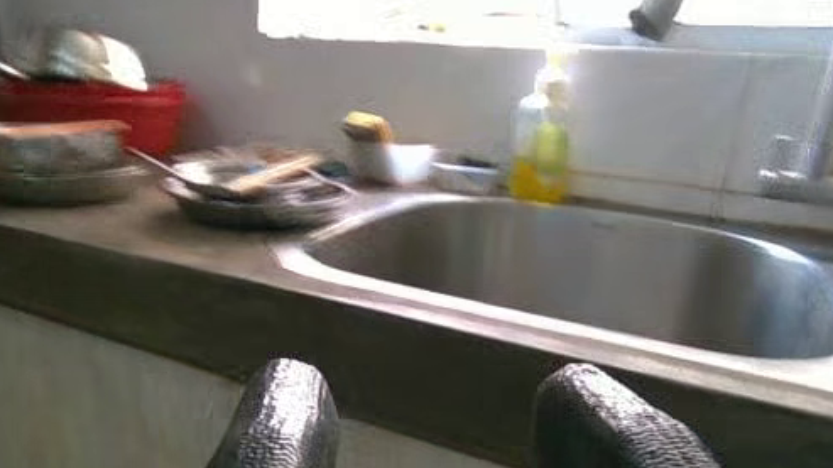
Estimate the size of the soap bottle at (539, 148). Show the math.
True size ≈ 16.7 cm
Opposite edges: (536, 200), (545, 65)
Size in the image = √((545 − 536)² + (200 − 65)²) = 135 px
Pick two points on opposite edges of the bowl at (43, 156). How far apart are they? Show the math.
True size ≈ 5.1 cm
Opposite edges: (43, 124), (44, 175)
Size in the image = √((44 − 43)² + (175 − 124)²) = 51 px
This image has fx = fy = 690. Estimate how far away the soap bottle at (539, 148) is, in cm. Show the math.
Depth = focal length × true size ÷ size in the image = 690 × 16.7 ÷ 135 = 85.4 cm
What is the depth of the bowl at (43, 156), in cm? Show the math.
Depth = focal length × true size ÷ size in the image = 690 × 5.1 ÷ 51 = 69.0 cm
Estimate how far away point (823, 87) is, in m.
0.770
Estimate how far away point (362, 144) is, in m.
0.924
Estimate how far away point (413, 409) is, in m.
0.465
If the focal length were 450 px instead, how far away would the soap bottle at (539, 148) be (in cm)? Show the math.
Depth = focal length × true size ÷ size in the image = 450 × 16.7 ÷ 135 = 55.7 cm
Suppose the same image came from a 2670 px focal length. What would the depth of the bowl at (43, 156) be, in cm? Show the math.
Depth = focal length × true size ÷ size in the image = 2670 × 5.1 ÷ 51 = 267.0 cm
